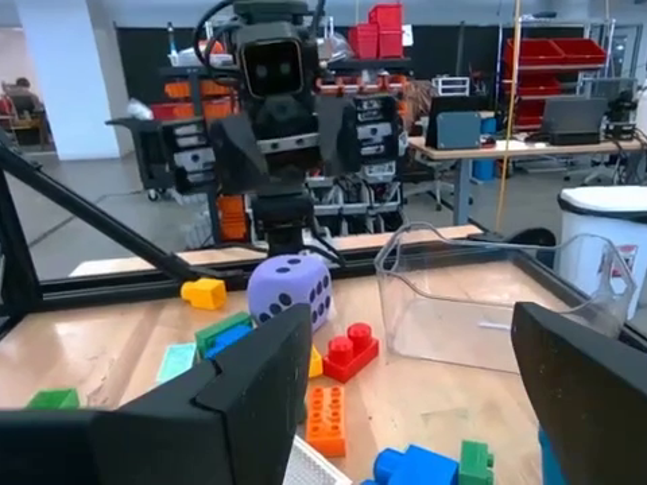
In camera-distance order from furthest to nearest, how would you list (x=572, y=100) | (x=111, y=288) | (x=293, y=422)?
(x=572, y=100), (x=111, y=288), (x=293, y=422)

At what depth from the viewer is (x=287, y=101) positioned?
357mm

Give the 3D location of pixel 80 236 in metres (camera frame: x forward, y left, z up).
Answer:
(3.254, 1.700, 0.042)

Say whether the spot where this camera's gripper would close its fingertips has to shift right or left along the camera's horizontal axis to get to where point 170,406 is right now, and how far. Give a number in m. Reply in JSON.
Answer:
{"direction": "left", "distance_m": 0.042}

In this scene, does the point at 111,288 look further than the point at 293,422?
Yes

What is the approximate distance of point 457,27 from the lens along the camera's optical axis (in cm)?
458.6

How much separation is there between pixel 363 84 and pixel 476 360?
189.2 cm

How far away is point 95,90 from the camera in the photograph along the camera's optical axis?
15.816 feet

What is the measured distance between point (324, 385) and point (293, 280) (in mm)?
126

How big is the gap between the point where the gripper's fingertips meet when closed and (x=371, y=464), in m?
0.290

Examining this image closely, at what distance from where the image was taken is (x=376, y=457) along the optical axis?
0.354 meters

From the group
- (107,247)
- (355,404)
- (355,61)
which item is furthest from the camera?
(107,247)

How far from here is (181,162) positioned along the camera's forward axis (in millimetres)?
350

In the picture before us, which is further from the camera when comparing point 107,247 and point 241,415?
point 107,247

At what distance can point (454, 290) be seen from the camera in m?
0.614

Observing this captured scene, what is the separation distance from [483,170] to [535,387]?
167.52 inches

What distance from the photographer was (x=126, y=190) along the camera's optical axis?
405.6 cm

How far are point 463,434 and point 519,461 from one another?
50mm

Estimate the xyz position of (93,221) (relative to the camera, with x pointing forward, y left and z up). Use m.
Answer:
(0.612, 0.303, 0.028)

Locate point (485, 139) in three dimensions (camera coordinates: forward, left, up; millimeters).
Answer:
(2327, -899, 569)

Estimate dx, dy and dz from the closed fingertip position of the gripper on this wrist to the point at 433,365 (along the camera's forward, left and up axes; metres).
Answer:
(0.354, -0.097, -0.115)

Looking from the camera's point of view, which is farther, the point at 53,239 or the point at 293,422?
the point at 53,239

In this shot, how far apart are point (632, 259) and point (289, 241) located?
6.109 ft

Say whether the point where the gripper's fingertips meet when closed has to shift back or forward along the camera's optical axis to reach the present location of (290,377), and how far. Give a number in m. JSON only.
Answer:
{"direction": "back", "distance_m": 0.020}

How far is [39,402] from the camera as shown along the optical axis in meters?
0.400

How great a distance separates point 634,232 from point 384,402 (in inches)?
74.39

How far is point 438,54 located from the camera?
4658 mm
